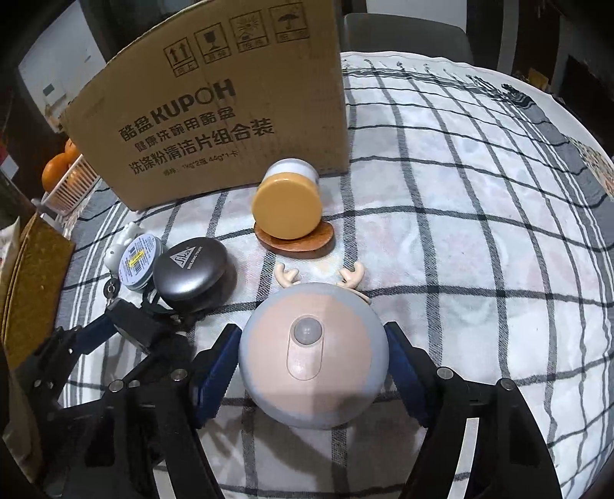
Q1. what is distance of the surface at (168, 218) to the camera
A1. roughly 191 mm

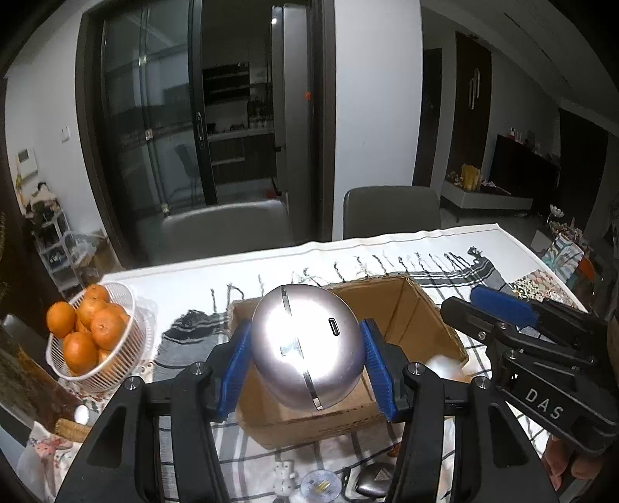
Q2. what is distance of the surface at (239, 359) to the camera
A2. roughly 83 mm

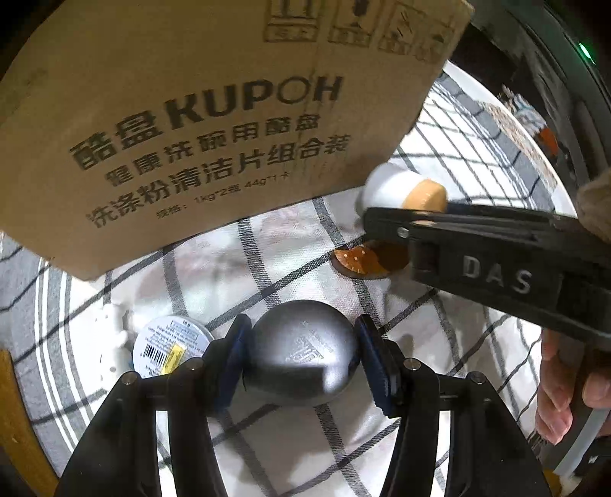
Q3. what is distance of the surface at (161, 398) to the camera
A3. roughly 61 mm

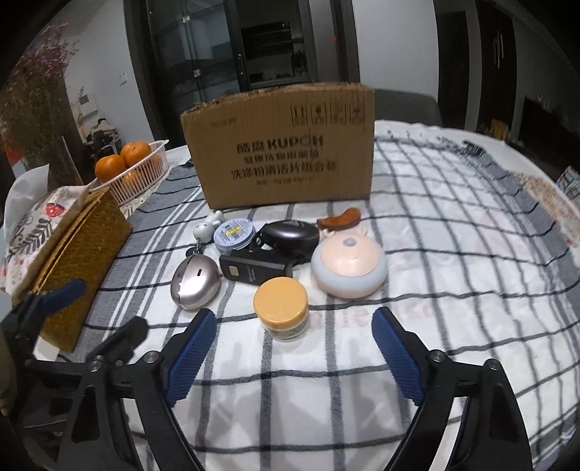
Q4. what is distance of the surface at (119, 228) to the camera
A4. roughly 288 mm

